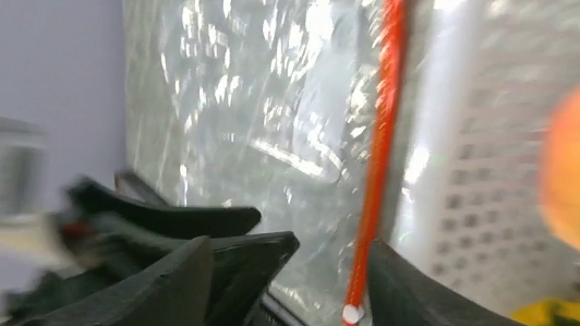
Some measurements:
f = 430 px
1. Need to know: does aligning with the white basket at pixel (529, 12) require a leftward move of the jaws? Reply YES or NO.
NO.
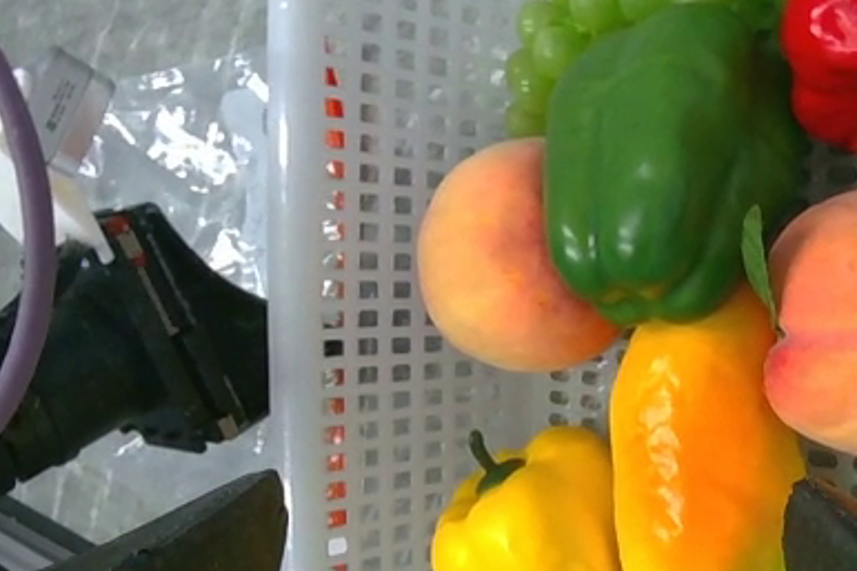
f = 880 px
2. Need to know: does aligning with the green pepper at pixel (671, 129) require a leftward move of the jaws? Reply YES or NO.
NO.
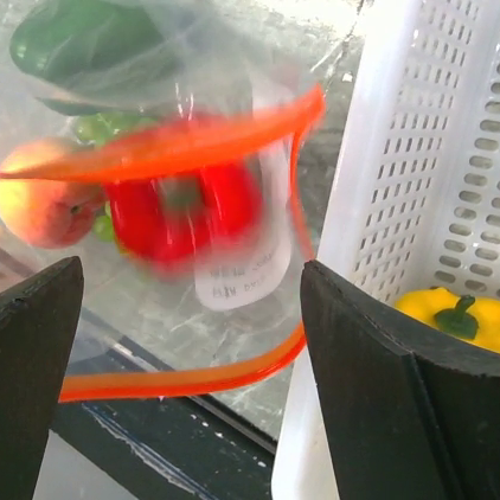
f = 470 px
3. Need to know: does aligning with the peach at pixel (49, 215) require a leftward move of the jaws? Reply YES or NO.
YES.
